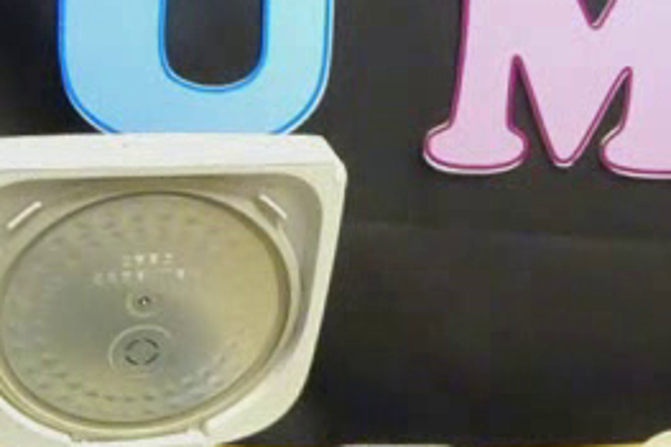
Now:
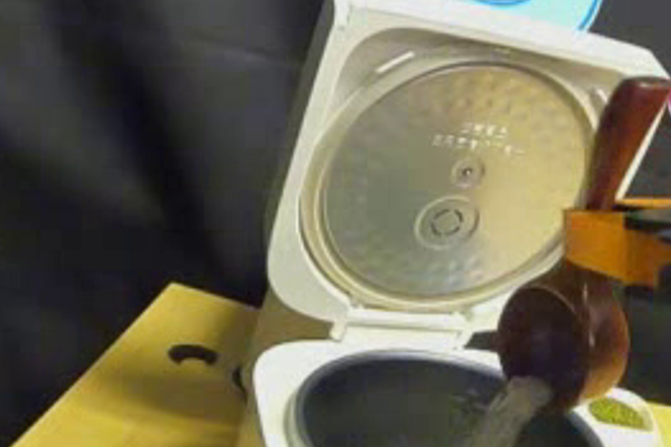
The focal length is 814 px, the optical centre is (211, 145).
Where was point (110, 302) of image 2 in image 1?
out of view
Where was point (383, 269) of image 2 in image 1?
[94, 404]
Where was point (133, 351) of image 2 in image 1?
out of view
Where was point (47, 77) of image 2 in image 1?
out of view
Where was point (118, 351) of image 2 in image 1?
out of view
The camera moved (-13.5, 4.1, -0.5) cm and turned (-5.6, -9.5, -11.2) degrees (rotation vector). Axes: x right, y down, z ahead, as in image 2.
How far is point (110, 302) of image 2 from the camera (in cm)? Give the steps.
Match in image 1: out of view, so can't triangulate
Depth: about 96.6 cm
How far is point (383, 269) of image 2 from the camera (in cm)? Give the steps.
Match in image 1: (94, 404)
Lens distortion: too large to triangulate
Depth: about 53.5 cm
